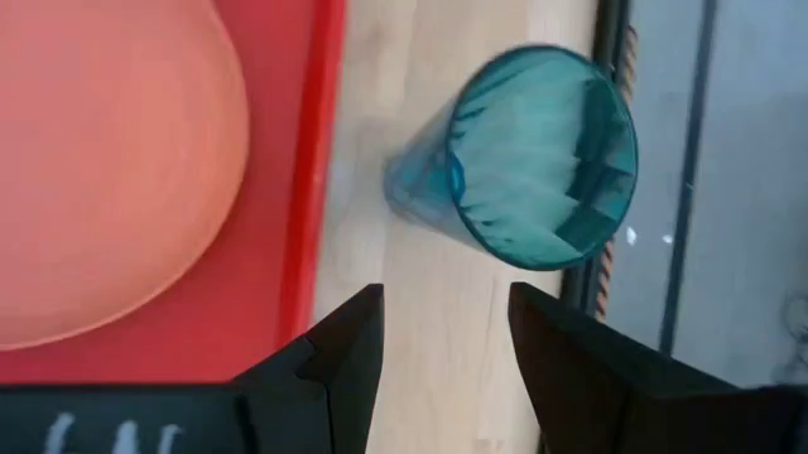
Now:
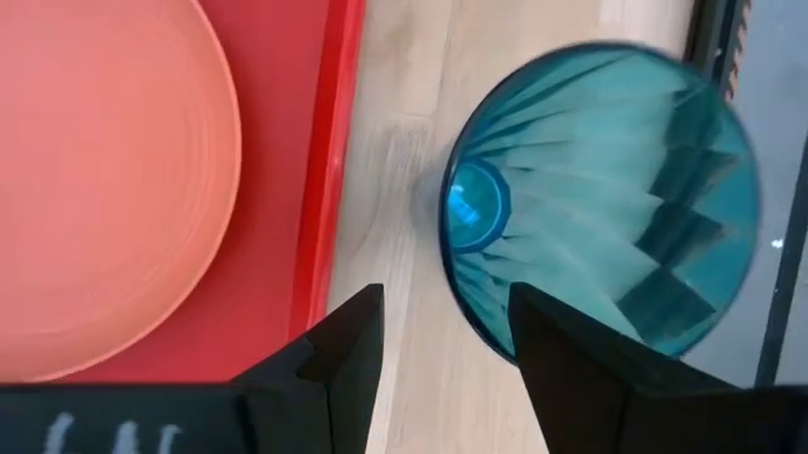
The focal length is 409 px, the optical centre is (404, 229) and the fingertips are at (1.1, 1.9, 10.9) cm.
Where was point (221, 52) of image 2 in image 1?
[236, 62]
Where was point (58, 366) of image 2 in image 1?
[45, 333]
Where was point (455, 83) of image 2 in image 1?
[417, 82]
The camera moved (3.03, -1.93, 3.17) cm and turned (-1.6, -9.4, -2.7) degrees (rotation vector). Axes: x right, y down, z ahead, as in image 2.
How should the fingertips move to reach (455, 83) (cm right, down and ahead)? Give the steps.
Match in image 1: (417, 82)
Lens distortion: small
Without the rotation = (417, 82) rotated by (1.6, 9.4, 2.7) degrees = (493, 68)
Disparity in x = 493 − 455 = 38 px
Pixels from centre = 493 − 404 = 89 px
Depth = (focal length × move right − pixels from centre × move ahead) ÷ disparity = (409 × 3.03 − 89 × 3.17) ÷ 38 = (1239.27 − 282.13) ÷ 38 = 957.14 ÷ 38 = 25.2 cm
Right of the camera = (x − centre x) × depth ÷ focal length = (455 − 404) × 25.2 ÷ 409 = 3.1 cm
Down from the camera = (y − centre y) × depth ÷ focal length = (83 − 229) × 25.2 ÷ 409 = -9.0 cm
Offset = (right, down, depth) − fingertips = (3.1, -9.0, 25.2) − (1.1, 1.9, 10.9) = (2.0, -10.9, 14.3) cm
Between the fingers? no
